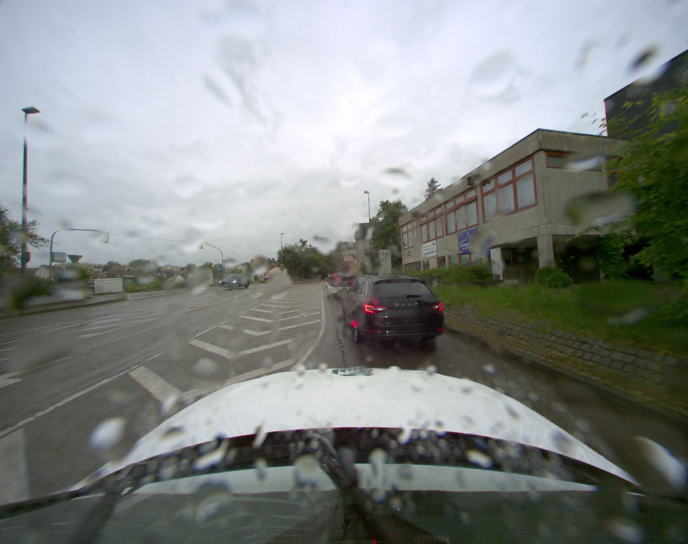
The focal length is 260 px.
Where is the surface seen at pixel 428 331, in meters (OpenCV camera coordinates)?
(1.37, 1.04, 4.46)

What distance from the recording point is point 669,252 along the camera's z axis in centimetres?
310

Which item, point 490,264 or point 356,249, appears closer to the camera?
point 490,264

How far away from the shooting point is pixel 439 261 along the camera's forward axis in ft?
67.7

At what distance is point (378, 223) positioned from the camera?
1236 inches

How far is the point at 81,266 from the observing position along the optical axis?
17071mm

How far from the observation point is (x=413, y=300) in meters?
4.58

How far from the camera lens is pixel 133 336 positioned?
6836 millimetres

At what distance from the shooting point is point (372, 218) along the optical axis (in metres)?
31.6

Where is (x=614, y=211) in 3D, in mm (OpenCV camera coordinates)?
(3829, -845, 3718)

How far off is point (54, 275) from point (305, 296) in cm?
1650

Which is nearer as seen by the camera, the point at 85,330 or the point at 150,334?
the point at 150,334

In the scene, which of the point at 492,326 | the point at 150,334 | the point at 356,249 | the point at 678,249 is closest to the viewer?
the point at 678,249

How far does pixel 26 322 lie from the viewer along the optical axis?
9712mm

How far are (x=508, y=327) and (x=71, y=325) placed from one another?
43.5 ft

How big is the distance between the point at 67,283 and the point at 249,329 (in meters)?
17.7

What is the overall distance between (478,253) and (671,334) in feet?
46.4

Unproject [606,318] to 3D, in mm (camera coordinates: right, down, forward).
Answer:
(4031, 746, 4022)

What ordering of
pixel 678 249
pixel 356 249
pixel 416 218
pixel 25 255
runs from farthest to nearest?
pixel 356 249
pixel 416 218
pixel 25 255
pixel 678 249

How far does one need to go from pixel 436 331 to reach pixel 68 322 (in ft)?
42.4

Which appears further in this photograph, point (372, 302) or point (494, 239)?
point (494, 239)

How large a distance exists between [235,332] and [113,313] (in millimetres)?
9017

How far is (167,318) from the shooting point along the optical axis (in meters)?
9.73
